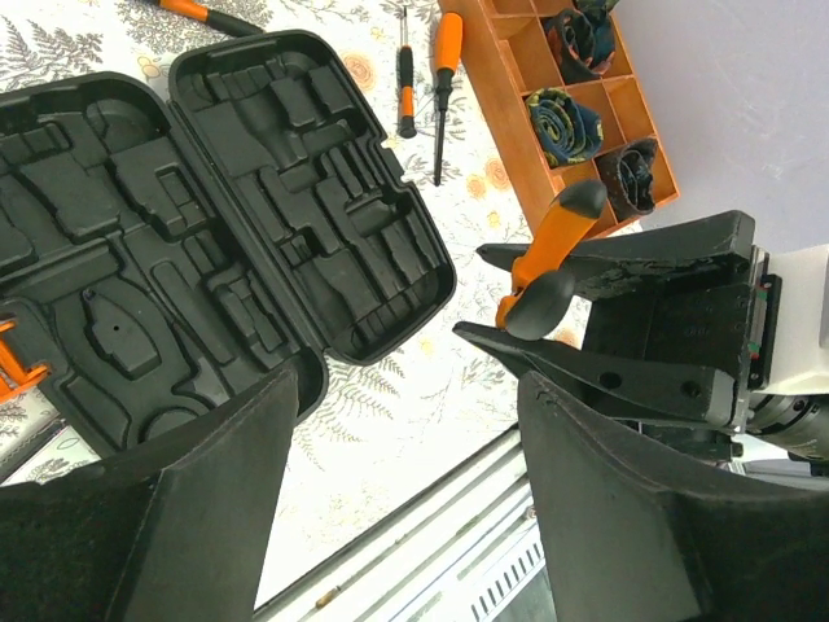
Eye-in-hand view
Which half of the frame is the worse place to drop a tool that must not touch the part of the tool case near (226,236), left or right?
left
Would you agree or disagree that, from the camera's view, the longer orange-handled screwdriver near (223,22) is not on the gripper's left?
disagree
